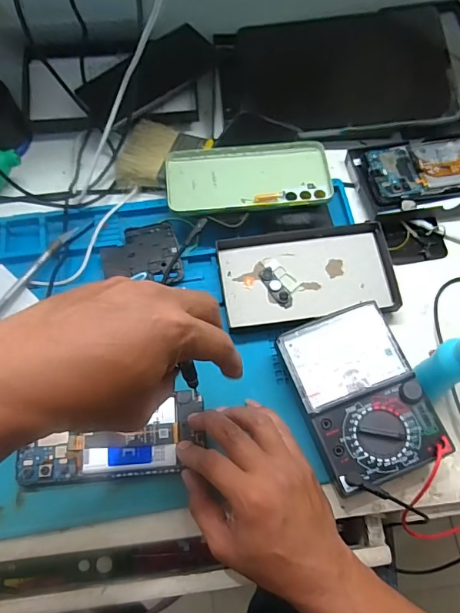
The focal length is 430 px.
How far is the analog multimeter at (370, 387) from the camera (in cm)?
38.0
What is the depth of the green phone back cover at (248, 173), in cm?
45.0
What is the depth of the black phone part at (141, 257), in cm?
44.3
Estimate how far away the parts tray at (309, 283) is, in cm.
44.1
